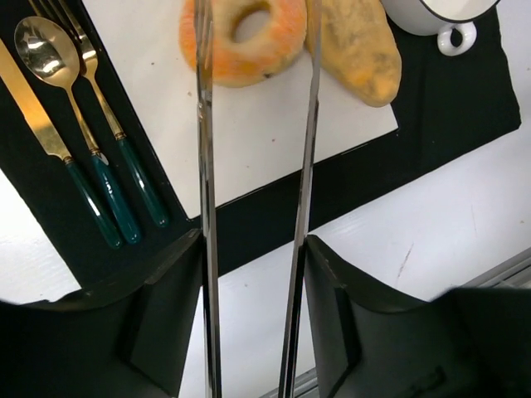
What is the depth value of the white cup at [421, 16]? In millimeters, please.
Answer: 265 mm
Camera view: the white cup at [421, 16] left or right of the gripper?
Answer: Right
